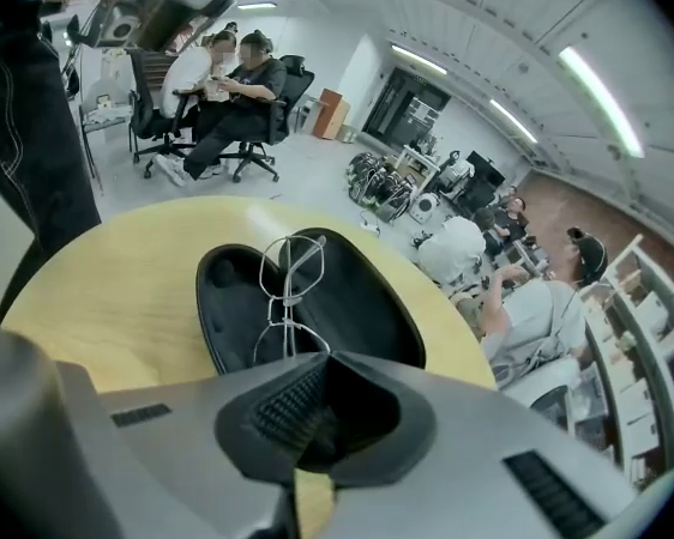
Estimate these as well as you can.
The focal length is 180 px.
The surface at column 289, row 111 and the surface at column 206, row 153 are 75.7 cm apart.
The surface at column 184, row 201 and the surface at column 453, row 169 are 442.8 cm apart.
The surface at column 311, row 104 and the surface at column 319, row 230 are 394.7 cm apart.
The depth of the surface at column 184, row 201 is 15.9 cm.
